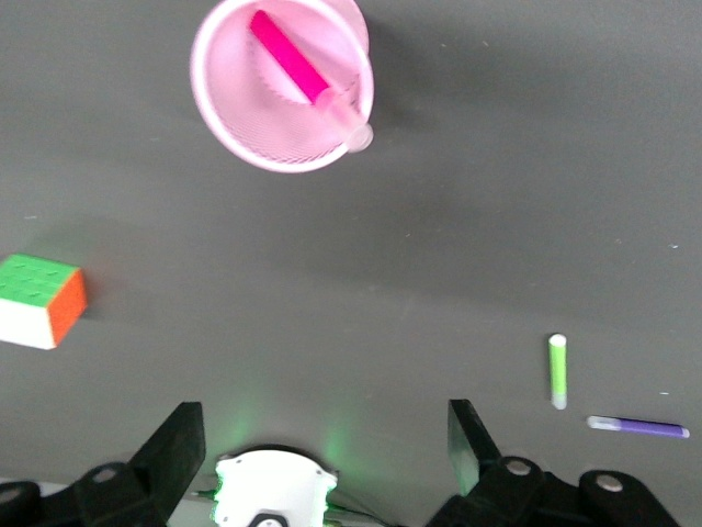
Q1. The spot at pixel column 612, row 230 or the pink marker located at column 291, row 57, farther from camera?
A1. the spot at pixel column 612, row 230

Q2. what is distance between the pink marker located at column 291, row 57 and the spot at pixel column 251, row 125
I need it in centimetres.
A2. roughly 4.6 cm

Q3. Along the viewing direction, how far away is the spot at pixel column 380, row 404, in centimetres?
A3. roughly 55.6 cm

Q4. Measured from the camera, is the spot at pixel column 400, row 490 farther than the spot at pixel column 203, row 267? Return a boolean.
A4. true

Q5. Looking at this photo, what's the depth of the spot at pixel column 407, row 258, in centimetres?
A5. roughly 40.2 cm

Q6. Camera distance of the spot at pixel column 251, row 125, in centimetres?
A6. roughly 25.6 cm

